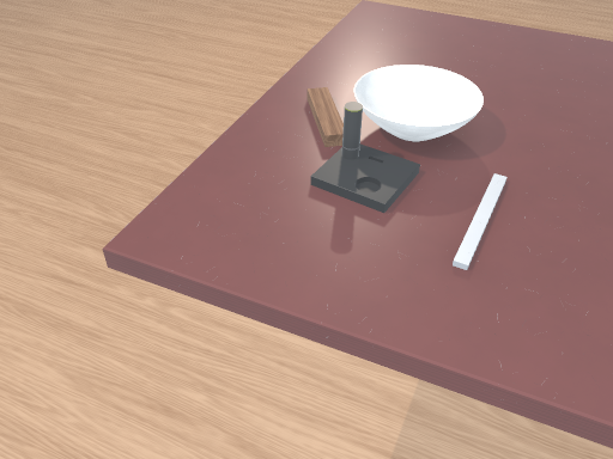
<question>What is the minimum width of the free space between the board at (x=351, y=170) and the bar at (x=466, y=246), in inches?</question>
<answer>3</answer>
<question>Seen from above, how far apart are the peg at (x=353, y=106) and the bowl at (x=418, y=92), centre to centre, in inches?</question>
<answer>5</answer>
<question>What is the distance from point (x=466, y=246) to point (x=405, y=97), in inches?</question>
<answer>11</answer>
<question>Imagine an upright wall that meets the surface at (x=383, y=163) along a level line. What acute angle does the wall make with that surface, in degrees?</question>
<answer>88</answer>
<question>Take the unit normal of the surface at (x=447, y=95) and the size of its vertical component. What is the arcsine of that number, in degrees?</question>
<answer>44</answer>
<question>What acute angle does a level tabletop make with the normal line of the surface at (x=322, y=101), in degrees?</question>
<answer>90</answer>
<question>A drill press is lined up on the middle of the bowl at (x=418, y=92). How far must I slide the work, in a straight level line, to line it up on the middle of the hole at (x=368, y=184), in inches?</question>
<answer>6</answer>
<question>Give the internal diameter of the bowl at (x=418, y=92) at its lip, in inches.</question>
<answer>6</answer>
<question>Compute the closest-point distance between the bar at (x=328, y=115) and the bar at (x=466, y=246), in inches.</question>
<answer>7</answer>
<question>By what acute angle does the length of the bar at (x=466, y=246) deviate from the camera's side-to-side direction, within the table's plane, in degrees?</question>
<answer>63</answer>
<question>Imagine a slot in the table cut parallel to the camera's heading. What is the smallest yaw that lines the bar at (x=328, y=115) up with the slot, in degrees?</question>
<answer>11</answer>
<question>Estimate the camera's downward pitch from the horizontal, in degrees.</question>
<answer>41</answer>
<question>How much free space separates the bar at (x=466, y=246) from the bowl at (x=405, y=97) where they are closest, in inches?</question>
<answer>3</answer>
